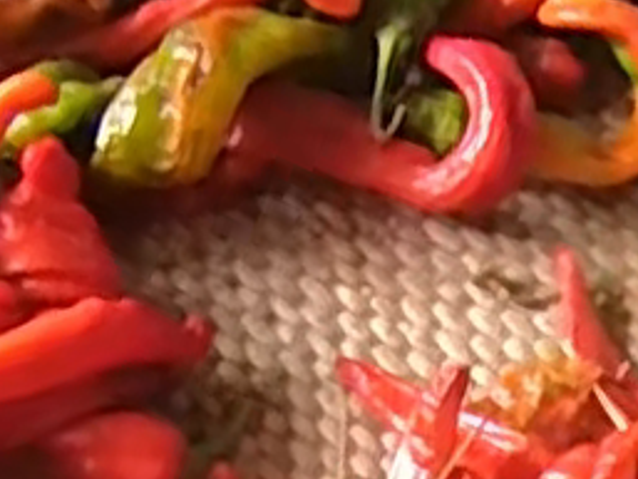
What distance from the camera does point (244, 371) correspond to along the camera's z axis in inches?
18.10

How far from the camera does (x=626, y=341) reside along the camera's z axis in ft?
1.548

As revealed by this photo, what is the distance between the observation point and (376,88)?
1.621 ft

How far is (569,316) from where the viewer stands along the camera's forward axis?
18.40 inches

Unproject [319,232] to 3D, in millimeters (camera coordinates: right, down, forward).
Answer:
(0, -2, 498)

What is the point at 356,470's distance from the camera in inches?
17.27

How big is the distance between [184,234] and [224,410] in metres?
0.070

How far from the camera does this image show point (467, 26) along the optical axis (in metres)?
0.537

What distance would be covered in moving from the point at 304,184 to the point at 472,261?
0.063 metres

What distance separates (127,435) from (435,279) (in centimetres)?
12.3

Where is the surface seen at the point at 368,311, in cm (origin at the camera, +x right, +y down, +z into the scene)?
(1.6, 2.3, 47.8)

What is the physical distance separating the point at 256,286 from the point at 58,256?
0.067 metres

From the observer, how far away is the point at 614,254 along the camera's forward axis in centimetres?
49.8

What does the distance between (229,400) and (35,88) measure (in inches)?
4.22

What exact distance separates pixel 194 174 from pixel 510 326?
10.8cm

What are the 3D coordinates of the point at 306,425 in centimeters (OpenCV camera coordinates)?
(-0.4, 5.5, 45.0)

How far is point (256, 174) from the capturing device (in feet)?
1.644

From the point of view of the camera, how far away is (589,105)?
54.8 cm
